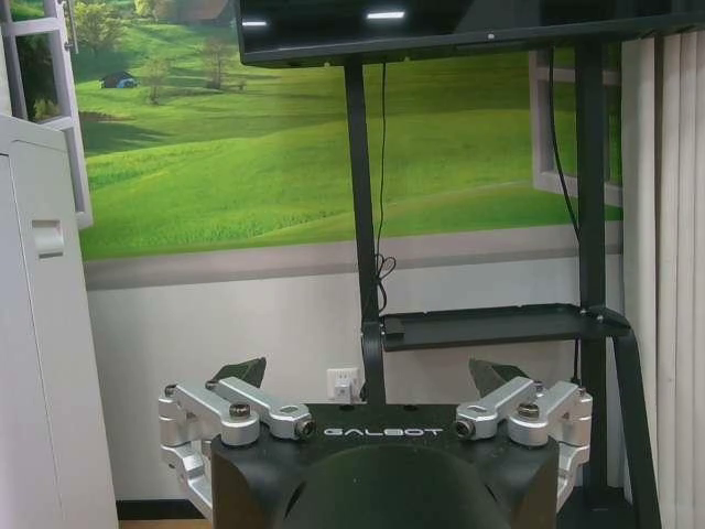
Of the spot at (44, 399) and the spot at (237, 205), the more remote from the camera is the spot at (237, 205).
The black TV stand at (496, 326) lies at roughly 0.908m from the camera.
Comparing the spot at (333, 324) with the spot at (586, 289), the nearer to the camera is the spot at (586, 289).
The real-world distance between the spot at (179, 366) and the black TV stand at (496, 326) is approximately 0.855m.
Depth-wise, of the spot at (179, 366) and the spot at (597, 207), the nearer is the spot at (597, 207).
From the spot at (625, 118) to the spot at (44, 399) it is 1.360m.
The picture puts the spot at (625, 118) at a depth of 0.994m.
